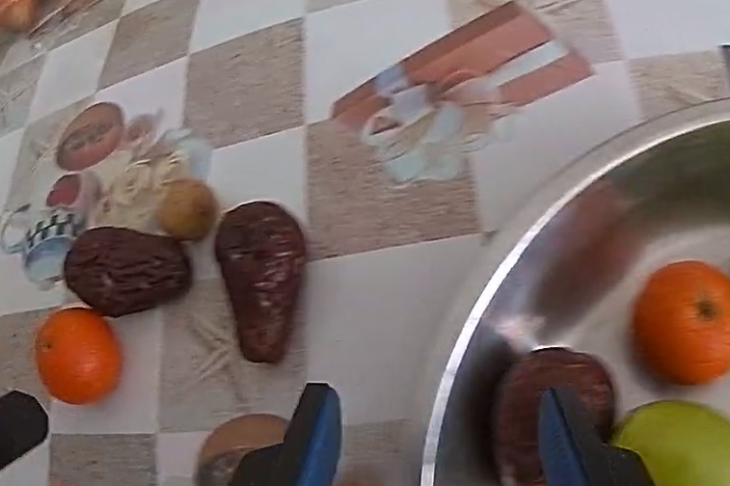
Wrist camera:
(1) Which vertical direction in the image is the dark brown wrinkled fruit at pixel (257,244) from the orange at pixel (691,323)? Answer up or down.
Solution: up
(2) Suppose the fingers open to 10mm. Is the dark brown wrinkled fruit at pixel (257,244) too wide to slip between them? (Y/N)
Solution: Y
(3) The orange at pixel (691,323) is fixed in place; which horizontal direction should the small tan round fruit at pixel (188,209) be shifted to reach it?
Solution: right
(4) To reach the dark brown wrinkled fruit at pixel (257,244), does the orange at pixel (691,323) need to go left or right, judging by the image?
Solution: left
